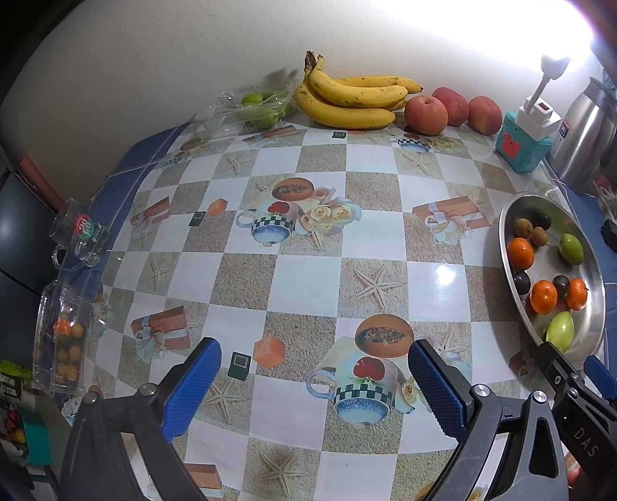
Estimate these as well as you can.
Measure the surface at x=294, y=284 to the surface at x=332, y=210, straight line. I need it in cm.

~9.6 centimetres

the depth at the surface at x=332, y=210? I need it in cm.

Roughly 25.9 centimetres.

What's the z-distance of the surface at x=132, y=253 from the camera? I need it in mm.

282 millimetres or so.

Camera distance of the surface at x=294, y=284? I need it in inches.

About 8.9 inches from the camera.

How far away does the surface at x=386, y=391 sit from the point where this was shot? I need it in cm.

About 17.2 centimetres from the camera.

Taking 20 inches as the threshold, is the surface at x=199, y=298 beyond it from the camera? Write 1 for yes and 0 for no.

0

